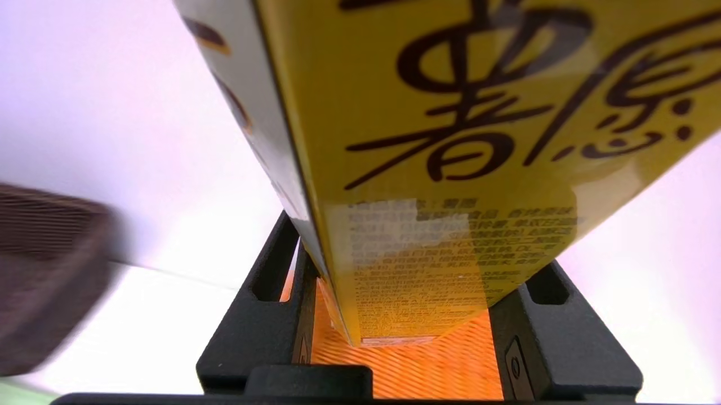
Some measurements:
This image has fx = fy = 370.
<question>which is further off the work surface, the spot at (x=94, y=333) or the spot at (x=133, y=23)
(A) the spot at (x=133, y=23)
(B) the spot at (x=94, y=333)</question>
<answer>A</answer>
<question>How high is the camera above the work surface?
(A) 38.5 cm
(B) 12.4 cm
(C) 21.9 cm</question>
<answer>A</answer>
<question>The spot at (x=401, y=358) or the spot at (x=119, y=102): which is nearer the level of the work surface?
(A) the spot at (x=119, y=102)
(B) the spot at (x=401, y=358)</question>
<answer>B</answer>
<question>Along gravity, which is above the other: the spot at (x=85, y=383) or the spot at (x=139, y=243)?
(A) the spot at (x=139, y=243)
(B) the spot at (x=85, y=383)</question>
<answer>A</answer>
